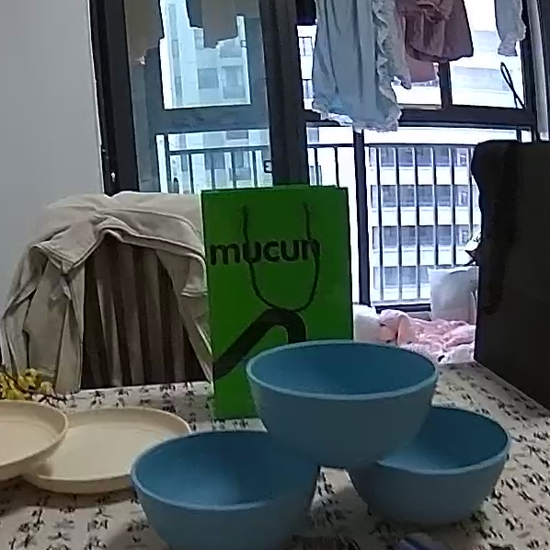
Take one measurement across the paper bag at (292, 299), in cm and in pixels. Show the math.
Actual size: about 17.5 cm
Opposite edges: (208, 304), (351, 297)
Apparent size = sqrt((351 - 208)^2 + (304 - 297)^2) = 143 px
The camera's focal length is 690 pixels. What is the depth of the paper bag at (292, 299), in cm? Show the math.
Depth = focal length * actual size / apparent size = 690 * 17.5 / 143 = 84.4 cm
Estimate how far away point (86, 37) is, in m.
2.078
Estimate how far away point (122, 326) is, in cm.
165.0
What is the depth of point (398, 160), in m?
4.023
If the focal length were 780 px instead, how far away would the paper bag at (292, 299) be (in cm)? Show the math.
Depth = focal length * actual size / apparent size = 780 * 17.5 / 143 = 95.5 cm
